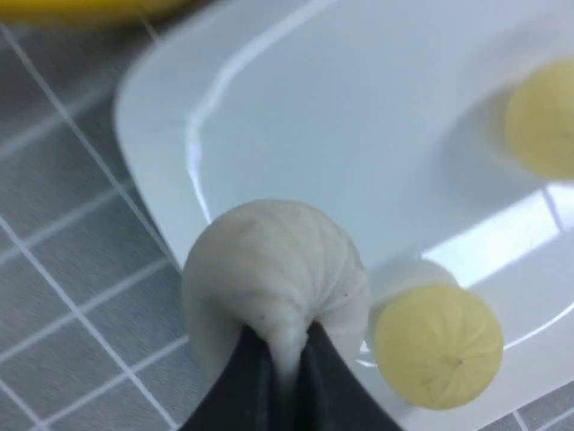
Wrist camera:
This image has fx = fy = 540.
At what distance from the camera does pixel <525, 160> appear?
Pixel <525, 160> sits about 8.8 in away.
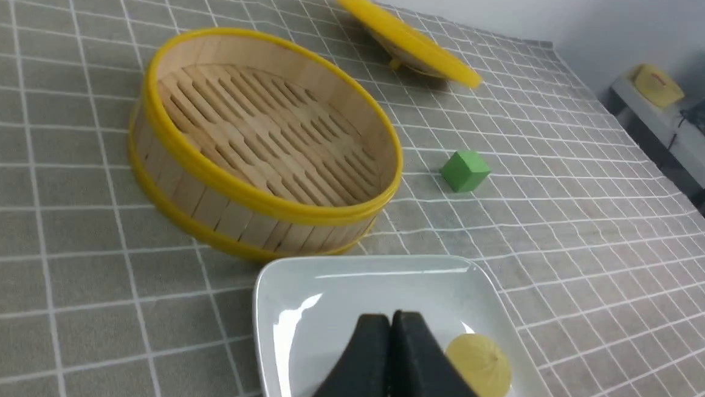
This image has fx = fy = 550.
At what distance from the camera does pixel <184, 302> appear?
Pixel <184, 302> sits about 14.7 in away.
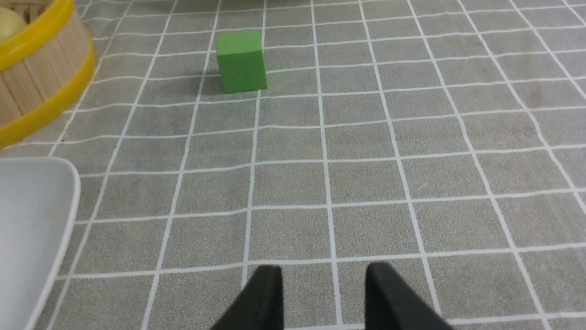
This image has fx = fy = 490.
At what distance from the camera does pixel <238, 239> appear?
Pixel <238, 239> sits about 10.9 in away.
